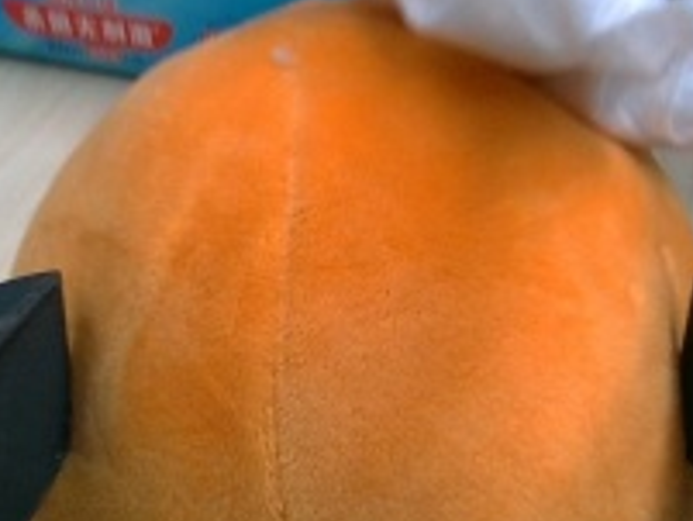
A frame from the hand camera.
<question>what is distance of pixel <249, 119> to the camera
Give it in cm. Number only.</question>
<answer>8.9</answer>
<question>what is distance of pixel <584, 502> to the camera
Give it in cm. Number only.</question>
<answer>8.0</answer>
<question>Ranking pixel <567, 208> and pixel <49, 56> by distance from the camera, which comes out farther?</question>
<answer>pixel <49, 56></answer>
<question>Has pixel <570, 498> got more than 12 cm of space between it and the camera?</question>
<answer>No</answer>
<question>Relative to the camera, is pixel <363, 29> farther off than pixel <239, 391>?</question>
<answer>Yes</answer>
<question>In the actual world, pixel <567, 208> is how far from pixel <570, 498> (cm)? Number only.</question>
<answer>3.2</answer>
